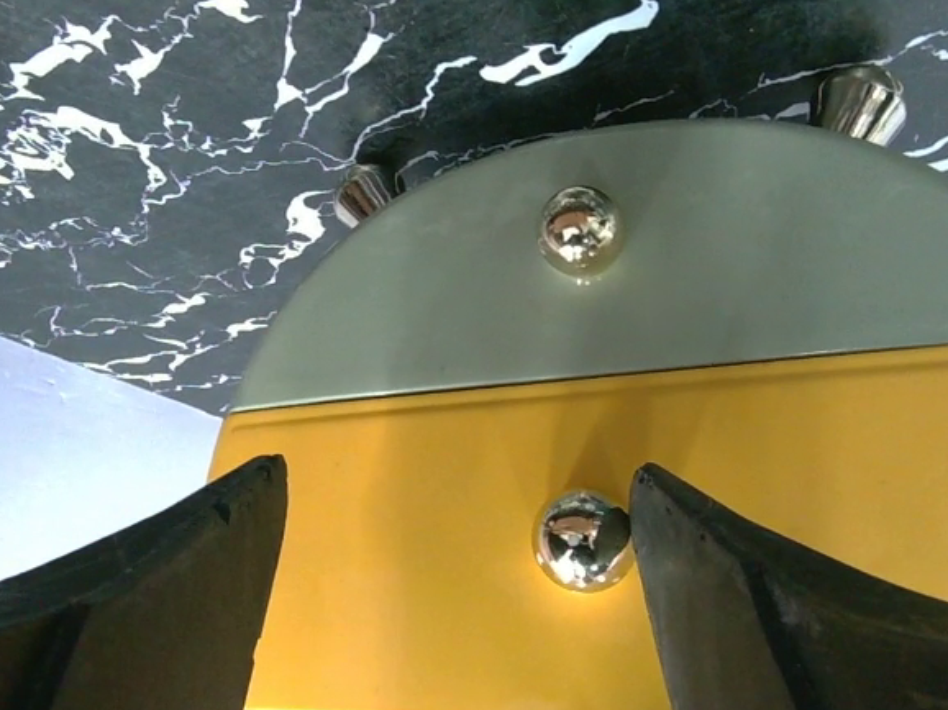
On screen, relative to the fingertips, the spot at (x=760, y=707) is lower.
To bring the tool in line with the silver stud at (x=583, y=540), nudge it right.
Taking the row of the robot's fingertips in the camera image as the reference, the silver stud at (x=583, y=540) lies below it.
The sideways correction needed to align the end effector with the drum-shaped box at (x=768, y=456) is 6.8 cm right.
